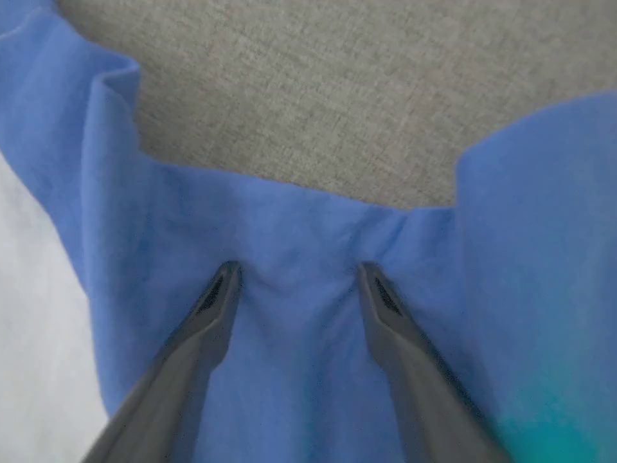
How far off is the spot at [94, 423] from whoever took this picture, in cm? 9.9
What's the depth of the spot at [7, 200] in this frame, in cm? 9.5
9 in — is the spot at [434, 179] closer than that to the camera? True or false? True.
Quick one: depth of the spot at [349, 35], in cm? 8.8
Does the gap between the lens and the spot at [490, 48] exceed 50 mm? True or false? True.
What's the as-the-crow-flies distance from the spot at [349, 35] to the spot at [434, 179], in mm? 47
